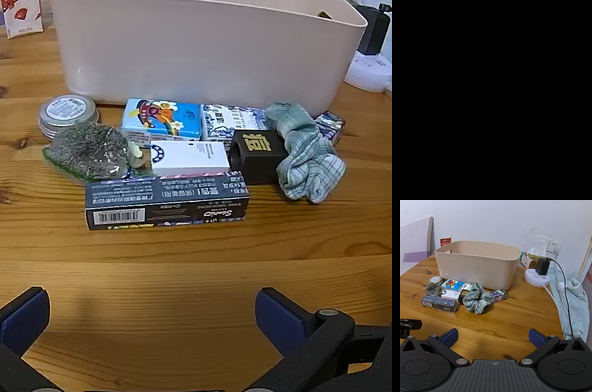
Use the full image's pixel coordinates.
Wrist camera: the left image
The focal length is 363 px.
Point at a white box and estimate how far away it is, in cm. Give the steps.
Position in the image: (188, 159)
Edge pixels: (151, 159), (226, 156)
Size in the image = sqrt((226 - 151)^2 + (159 - 156)^2) = 75 px
True size: about 5.8 cm
Distance = focal length * true size / size in the image = 363 * 5.8 / 75 = 28.1 cm
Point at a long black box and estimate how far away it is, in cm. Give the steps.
Position in the image: (166, 203)
Edge pixels: (85, 208), (248, 194)
Size in the image = sqrt((248 - 85)^2 + (208 - 194)^2) = 164 px
True size: about 10.8 cm
Distance = focal length * true size / size in the image = 363 * 10.8 / 164 = 23.9 cm
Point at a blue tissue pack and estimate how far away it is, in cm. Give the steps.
Position in the image: (162, 118)
Edge pixels: (122, 121), (200, 126)
Size in the image = sqrt((200 - 122)^2 + (126 - 121)^2) = 78 px
True size: about 6.4 cm
Distance = focal length * true size / size in the image = 363 * 6.4 / 78 = 29.8 cm
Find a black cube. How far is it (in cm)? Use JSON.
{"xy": [256, 157], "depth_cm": 25.4}
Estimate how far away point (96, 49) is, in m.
0.275
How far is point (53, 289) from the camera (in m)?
0.213
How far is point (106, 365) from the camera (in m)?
0.185
